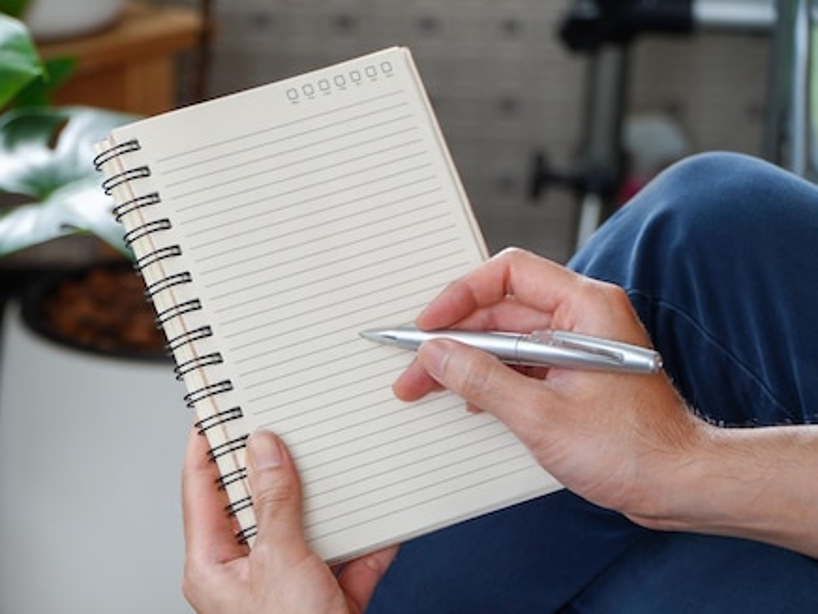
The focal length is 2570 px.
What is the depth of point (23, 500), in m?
1.79
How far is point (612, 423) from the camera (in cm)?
109.3
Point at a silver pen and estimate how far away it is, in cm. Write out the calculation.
Location: (535, 348)
Edge pixels: (363, 333), (659, 359)
Size in the image = √((659 − 363)² + (359 − 333)²) = 297 px
Real size ≈ 12.5 cm
Depth = focal length × real size ÷ size in the image = 2570 × 12.5 ÷ 297 = 108.2 cm
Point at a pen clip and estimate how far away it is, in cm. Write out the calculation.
Location: (582, 344)
Edge pixels: (531, 333), (625, 355)
Size in the image = √((625 − 531)² + (355 − 333)²) = 97 px
Real size ≈ 4.0 cm
Depth = focal length × real size ÷ size in the image = 2570 × 4.0 ÷ 97 = 106.0 cm
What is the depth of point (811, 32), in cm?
169.7
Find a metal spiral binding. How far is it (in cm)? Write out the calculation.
Location: (173, 308)
Edge pixels: (113, 147), (252, 534)
Size in the image = √((252 − 113)² + (534 − 147)²) = 411 px
Real size ≈ 18.1 cm
Depth = focal length × real size ÷ size in the image = 2570 × 18.1 ÷ 411 = 113.2 cm
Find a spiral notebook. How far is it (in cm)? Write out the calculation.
Location: (306, 290)
Edge pixels: (235, 94), (411, 534)
Size in the image = √((411 − 235)² + (534 − 94)²) = 474 px
Real size ≈ 21.2 cm
Depth = focal length × real size ÷ size in the image = 2570 × 21.2 ÷ 474 = 114.9 cm
